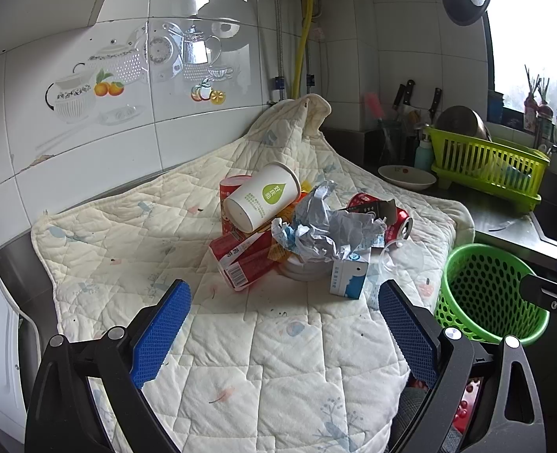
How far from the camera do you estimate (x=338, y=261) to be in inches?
10.74

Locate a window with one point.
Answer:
[531, 31]

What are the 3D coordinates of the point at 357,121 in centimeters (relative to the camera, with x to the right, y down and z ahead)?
(28.8, -38.1, 79.2)

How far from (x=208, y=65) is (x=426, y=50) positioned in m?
0.836

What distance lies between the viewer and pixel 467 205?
19.91 inches

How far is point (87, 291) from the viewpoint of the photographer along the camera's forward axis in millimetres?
303

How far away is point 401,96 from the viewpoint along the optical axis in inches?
31.66

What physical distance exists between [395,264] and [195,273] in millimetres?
309

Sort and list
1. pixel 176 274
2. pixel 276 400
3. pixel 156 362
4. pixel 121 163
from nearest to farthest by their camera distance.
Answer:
pixel 156 362
pixel 276 400
pixel 176 274
pixel 121 163

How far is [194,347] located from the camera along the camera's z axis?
0.239 m

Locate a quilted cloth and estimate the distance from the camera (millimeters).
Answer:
[283,354], 231 millimeters

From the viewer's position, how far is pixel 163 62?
39.0 cm

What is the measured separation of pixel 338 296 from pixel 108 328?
1.027ft

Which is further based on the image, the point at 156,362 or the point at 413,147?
the point at 413,147

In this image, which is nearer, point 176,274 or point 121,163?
point 176,274

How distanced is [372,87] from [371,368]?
0.960m

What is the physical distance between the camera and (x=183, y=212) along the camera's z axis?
1.651ft

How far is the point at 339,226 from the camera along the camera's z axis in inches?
11.05

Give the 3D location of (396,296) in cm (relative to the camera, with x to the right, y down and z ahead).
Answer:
(5.0, 3.0, 9.2)
